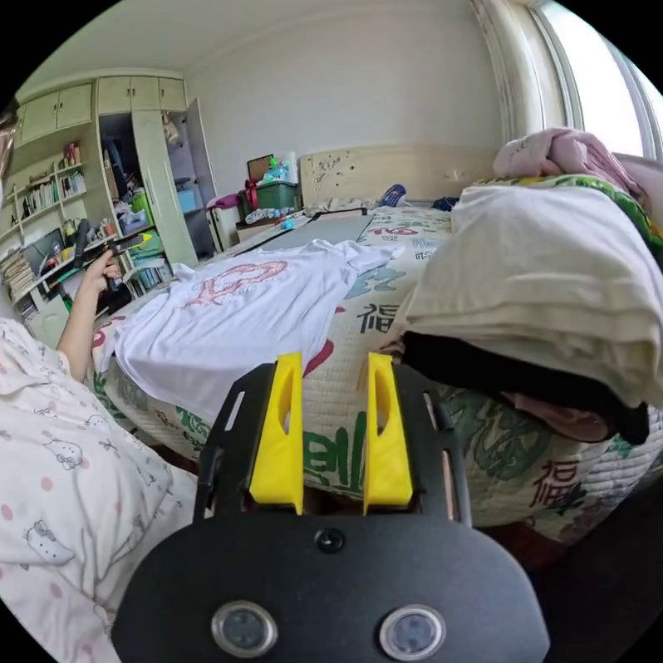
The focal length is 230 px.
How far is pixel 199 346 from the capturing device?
442 millimetres

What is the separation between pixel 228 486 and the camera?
0.056m

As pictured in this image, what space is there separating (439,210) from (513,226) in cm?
235.2

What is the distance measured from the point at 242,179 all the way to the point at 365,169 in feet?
6.053

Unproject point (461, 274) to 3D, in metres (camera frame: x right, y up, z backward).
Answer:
(0.144, 0.067, -0.236)

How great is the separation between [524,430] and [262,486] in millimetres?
354

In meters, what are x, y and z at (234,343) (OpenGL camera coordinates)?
(-0.187, -0.020, -0.431)

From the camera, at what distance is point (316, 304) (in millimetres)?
515

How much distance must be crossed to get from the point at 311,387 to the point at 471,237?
1.011 ft

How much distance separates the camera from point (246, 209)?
2.888 meters

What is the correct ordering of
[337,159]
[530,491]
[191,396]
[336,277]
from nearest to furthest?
[530,491] → [191,396] → [336,277] → [337,159]

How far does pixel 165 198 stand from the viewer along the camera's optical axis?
8.906 feet

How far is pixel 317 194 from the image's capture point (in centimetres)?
288.3

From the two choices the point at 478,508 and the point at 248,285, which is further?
the point at 248,285

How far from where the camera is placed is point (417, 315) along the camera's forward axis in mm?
283

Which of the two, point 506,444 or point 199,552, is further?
point 506,444

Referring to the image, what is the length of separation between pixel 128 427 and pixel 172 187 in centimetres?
375.2

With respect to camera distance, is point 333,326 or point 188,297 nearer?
point 333,326

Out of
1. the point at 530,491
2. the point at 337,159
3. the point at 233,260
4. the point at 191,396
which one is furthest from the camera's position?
the point at 337,159

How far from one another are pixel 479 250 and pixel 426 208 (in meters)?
2.540

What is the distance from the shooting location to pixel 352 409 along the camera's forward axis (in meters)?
0.328

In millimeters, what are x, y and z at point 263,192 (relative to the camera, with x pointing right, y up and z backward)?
(-861, 1799, -2694)

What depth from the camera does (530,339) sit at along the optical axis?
17.0 cm
